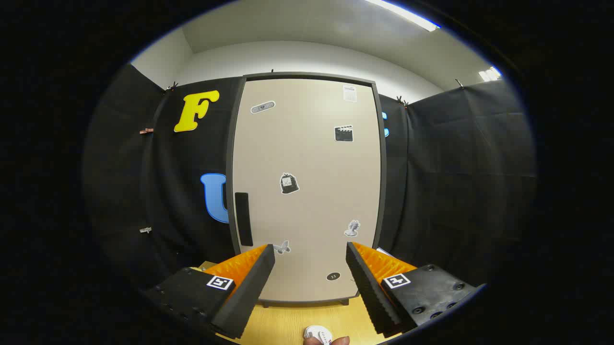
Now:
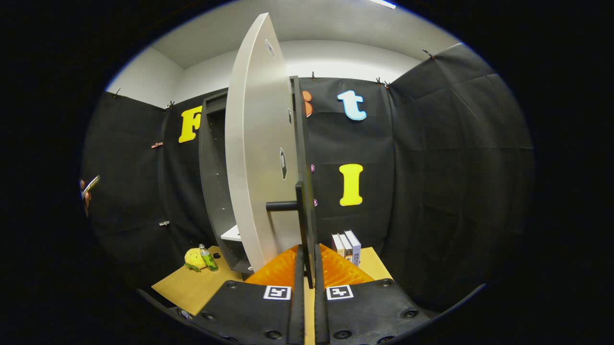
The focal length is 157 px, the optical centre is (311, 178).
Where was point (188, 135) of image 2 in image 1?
[188, 124]
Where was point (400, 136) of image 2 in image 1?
[414, 156]
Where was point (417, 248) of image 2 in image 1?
[421, 261]
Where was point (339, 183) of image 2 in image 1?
hidden
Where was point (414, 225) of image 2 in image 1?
[420, 241]
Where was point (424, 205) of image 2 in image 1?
[432, 222]
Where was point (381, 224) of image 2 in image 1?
[387, 240]
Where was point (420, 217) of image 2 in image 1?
[427, 233]
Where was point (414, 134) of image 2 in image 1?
[429, 156]
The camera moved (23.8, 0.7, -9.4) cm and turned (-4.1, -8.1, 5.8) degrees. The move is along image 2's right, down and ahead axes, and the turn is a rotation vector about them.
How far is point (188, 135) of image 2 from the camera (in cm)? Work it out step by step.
Match in image 1: (188, 124)
Lens distortion: too large to triangulate
Depth by eye: about 84.6 cm
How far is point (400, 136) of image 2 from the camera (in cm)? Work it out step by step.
Match in image 1: (414, 156)
Lens distortion: too large to triangulate
Depth by eye: about 91.0 cm
